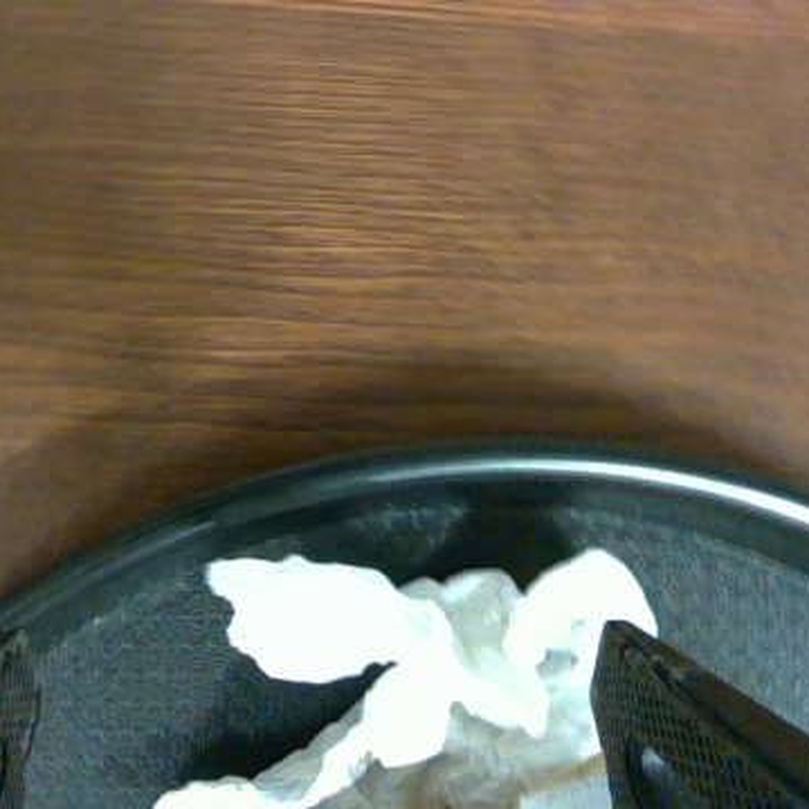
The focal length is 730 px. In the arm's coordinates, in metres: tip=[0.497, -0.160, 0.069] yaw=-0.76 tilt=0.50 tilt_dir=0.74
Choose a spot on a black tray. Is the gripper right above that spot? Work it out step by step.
Black tray: pixel (785, 585)
Going straight down, the gripper lands at: (305, 581)
Gap right in the picture ≈ 0.112 m
Gap up in the picture ≈ -0.003 m
Picture right, in the arm's axes = (cos(yaw), sin(yaw)) = (cos(-0.76), sin(-0.76)) = (0.725, -0.689)
Picture up, in the arm's axes = (-sin(yaw), cos(yaw)) = (0.689, 0.725)
Move = gap right · picture right + gap up · picture up = 0.112 · (0.725, -0.689) + (-0.003) · (0.689, 0.725) = (0.079, -0.079) m
New position = tip + move = (0.497, -0.160) + (0.079, -0.079) = (0.576, -0.239) m
Distance to move = √(0.079² + (-0.079)²) = 0.112 m
Lined up (within 0.02 m)? 0.112 ≥ 0.02, so no
